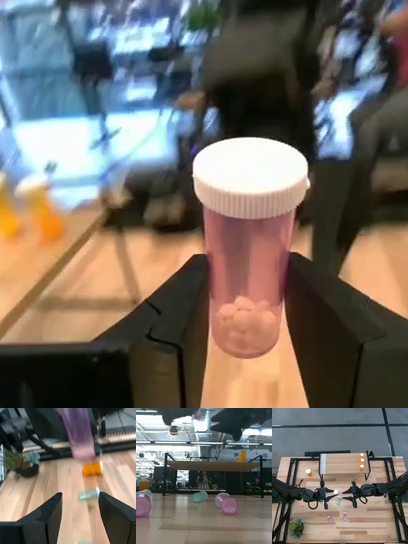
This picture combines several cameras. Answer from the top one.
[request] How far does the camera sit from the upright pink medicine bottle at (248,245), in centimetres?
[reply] Depth: 9.0 cm.
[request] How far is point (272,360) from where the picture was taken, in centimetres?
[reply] Depth: 38.2 cm.
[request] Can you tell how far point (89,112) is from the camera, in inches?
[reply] It's 177.0 in away.
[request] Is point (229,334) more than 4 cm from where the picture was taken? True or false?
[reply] True
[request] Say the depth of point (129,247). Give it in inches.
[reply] That's 25.1 in.
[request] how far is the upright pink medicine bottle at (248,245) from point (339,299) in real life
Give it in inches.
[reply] They're about 1.0 in apart.
